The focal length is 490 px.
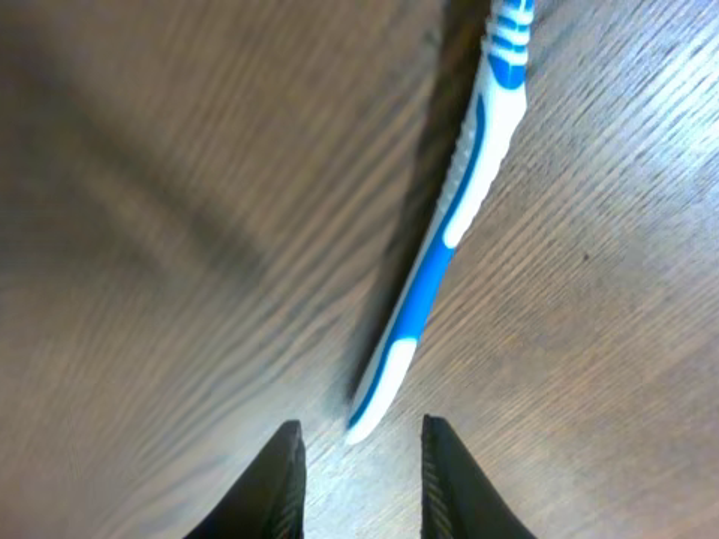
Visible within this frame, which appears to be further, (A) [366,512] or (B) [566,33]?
(A) [366,512]

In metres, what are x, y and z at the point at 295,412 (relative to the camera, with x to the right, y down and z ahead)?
(-0.022, 0.049, 0.165)

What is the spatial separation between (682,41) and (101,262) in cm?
14.8

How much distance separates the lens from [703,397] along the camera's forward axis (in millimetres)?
164

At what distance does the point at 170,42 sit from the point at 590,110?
9.3 centimetres

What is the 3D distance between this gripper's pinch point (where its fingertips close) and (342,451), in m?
0.088

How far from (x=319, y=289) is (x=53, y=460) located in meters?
0.129

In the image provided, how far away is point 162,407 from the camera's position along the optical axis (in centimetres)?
16.2

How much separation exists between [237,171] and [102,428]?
11.3 centimetres

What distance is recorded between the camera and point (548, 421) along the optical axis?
0.170m

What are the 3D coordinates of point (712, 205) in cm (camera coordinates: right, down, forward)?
(9.0, -1.6, 12.4)

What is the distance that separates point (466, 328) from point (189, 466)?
11.7 centimetres

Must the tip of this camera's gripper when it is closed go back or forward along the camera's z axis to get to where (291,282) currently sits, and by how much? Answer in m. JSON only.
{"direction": "forward", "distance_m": 0.040}

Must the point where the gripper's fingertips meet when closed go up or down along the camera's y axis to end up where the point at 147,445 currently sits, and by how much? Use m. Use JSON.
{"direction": "down", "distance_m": 0.029}

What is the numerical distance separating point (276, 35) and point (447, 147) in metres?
0.045

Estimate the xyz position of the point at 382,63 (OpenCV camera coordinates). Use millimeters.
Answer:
(5, -44, 104)

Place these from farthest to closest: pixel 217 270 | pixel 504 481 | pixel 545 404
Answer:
1. pixel 504 481
2. pixel 545 404
3. pixel 217 270

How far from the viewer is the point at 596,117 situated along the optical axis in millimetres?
111

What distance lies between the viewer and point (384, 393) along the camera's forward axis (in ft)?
0.503

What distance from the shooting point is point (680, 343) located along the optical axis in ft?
0.493

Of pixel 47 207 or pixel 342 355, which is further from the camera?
pixel 342 355

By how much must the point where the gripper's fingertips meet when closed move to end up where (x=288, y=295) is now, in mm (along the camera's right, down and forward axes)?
(-18, -27, 42)

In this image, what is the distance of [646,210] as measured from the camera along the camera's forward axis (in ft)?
0.408

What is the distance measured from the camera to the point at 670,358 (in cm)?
15.4

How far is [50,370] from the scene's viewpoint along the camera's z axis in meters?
0.152

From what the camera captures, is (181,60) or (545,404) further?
(545,404)

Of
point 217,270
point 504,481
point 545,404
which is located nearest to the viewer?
point 217,270
